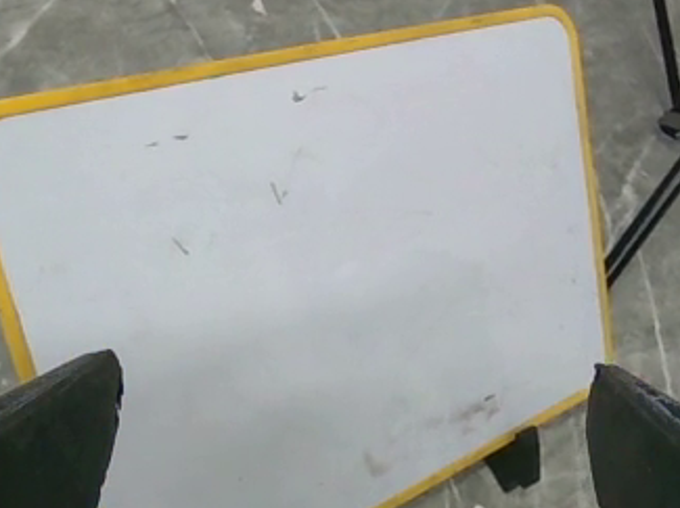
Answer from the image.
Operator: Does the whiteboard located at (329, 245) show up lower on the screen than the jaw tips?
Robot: No.
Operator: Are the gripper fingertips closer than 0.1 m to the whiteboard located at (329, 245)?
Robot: No.
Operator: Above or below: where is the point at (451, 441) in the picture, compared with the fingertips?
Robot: Below.
